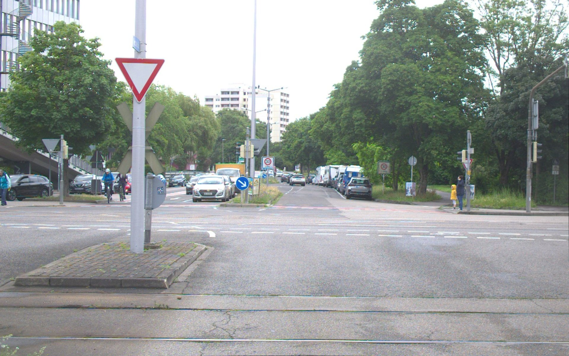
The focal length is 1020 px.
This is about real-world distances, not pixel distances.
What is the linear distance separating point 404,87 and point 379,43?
18.4ft

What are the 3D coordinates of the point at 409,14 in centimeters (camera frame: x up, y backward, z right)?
(1039, -6643, 828)

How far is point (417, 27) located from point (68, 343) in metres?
59.4

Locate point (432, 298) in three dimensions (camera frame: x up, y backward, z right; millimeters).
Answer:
(-1592, -13111, 1934)

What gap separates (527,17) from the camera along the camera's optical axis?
6355 cm

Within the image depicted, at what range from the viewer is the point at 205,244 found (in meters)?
19.2

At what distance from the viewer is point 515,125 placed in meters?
60.5

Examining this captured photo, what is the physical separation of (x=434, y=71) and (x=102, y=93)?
23026 mm

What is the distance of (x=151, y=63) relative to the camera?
665 inches

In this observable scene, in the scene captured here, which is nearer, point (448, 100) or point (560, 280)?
point (560, 280)

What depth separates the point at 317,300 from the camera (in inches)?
504

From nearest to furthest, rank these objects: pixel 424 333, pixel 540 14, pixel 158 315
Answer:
pixel 424 333
pixel 158 315
pixel 540 14

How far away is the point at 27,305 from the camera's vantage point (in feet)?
38.6

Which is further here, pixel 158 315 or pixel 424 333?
pixel 158 315

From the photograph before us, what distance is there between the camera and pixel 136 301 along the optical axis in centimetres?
1223

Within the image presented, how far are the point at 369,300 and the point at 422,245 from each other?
718cm

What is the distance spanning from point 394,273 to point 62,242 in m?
7.40

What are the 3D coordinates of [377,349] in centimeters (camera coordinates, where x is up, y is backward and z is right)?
(-159, -931, 87)

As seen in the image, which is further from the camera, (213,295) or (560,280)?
(560,280)

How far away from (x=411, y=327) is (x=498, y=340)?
1005 millimetres

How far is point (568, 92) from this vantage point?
59908mm

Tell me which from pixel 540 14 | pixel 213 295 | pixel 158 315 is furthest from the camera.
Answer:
pixel 540 14

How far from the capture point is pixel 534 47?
6373 centimetres
